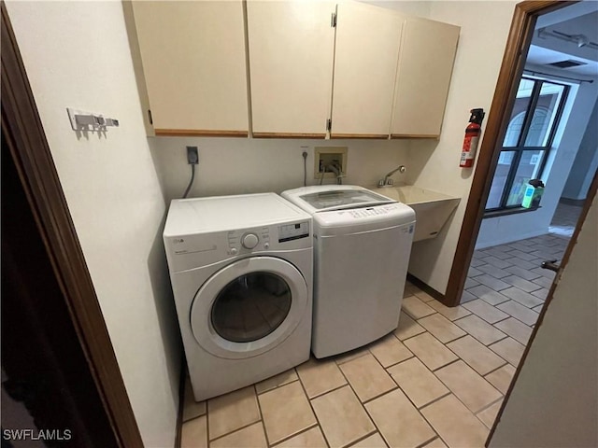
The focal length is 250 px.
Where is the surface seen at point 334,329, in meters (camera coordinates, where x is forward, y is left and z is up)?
(1.46, -0.21, -0.62)

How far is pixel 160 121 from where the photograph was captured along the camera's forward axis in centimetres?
116

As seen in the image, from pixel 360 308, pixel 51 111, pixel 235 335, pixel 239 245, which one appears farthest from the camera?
pixel 360 308

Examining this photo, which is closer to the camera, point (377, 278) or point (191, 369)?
point (191, 369)

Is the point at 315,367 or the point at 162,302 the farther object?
the point at 315,367

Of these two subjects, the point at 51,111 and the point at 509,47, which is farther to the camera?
the point at 509,47

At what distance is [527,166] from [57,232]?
14.3 ft

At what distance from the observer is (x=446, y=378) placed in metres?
1.44

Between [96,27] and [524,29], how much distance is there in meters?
1.98

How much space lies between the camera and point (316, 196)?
1.58 metres

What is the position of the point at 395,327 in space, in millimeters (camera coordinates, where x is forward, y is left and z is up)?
(1693, -654, -699)

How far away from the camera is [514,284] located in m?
2.38

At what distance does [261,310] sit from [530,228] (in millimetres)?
3969

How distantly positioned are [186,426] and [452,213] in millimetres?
2095

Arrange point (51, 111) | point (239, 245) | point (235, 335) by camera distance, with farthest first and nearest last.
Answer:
point (235, 335)
point (239, 245)
point (51, 111)

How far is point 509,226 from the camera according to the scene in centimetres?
321

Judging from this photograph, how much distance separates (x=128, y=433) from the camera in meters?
0.61

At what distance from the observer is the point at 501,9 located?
144 centimetres

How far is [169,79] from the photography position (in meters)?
1.11

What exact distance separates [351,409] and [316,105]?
5.32 feet

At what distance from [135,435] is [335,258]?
95cm

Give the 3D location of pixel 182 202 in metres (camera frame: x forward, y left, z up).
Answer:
(1.40, 0.65, 0.12)

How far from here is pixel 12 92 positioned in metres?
0.36
